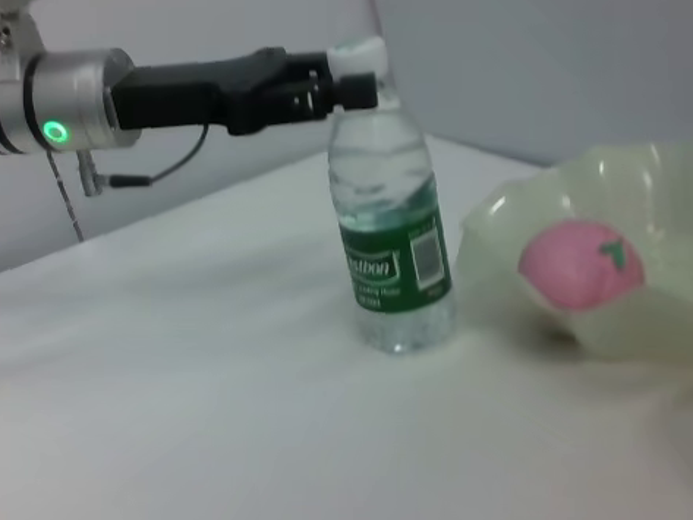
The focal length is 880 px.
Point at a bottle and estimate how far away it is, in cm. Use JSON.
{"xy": [384, 194], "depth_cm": 49.3}
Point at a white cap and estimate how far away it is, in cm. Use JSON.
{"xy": [361, 57], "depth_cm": 47.2}
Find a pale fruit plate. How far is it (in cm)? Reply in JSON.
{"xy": [683, 201], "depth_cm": 57.0}
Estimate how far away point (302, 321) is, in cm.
61.0
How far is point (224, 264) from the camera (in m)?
0.735
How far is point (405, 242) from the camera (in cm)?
49.9
